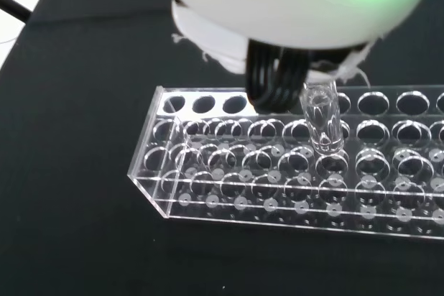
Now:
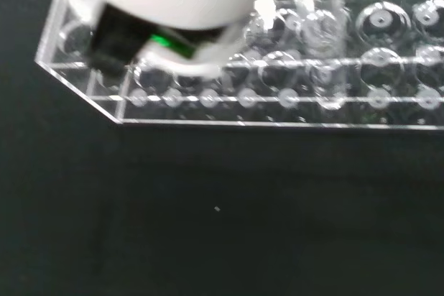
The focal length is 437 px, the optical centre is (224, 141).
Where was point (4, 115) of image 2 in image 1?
[75, 207]
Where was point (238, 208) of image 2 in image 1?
[258, 290]
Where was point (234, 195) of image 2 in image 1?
[255, 280]
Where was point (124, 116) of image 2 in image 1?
[171, 213]
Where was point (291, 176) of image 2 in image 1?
[298, 267]
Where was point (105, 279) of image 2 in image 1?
out of view
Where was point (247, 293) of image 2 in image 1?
out of view
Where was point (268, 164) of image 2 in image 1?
[281, 257]
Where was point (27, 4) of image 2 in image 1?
[98, 122]
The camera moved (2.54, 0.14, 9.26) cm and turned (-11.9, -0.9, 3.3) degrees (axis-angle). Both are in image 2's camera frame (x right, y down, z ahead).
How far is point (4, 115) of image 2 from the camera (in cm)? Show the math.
In image 1: (75, 207)
Lens distortion: small
With the camera's turn undone = (75, 207) rotated by (11.9, 0.9, -3.3) degrees = (86, 124)
Disparity in x = 86 - 4 = 82 px
Pixels from centre = 86 - 224 = -138 px
Depth = (focal length × move right - pixels from centre × move ahead) / disparity = (437 × 2.54 - (-138) × 9.26) / 82 = (1109.98 - (-1277.88)) / 82 = 2387.86 / 82 = 29.1 cm
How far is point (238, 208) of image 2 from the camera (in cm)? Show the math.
In image 1: (258, 290)
Lens distortion: small
With the camera's turn undone = (258, 290) rotated by (11.9, 0.9, -3.3) degrees = (269, 192)
Disparity in x = 269 - 238 = 31 px
Pixels from centre = 269 - 224 = 45 px
Depth = (focal length × move right - pixels from centre × move ahead) / disparity = (437 × 2.54 - 45 × 9.26) / 31 = (1109.98 - 416.7) / 31 = 693.28 / 31 = 22.4 cm
